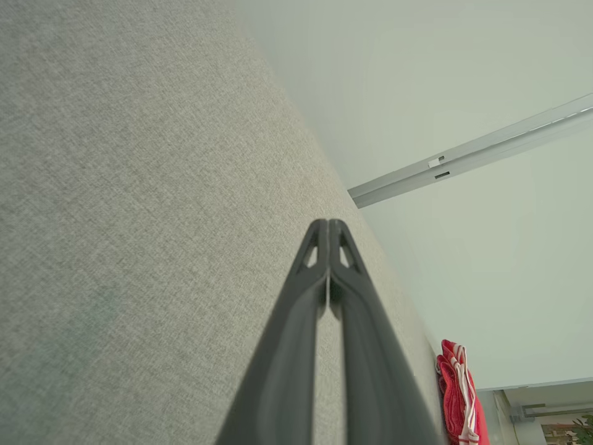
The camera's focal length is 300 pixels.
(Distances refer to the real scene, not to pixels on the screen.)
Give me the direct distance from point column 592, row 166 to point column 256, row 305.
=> It's about 82.1 centimeters.
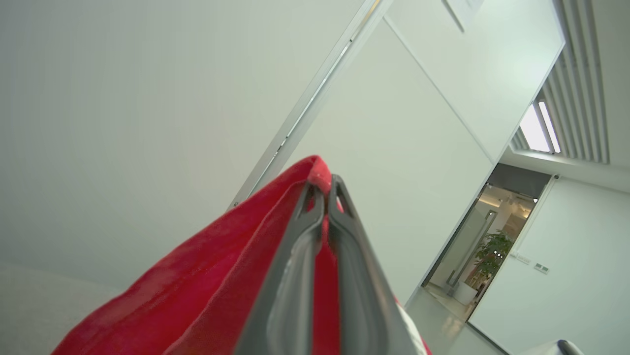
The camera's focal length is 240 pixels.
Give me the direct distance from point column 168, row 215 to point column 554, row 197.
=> It's about 445.3 centimeters.
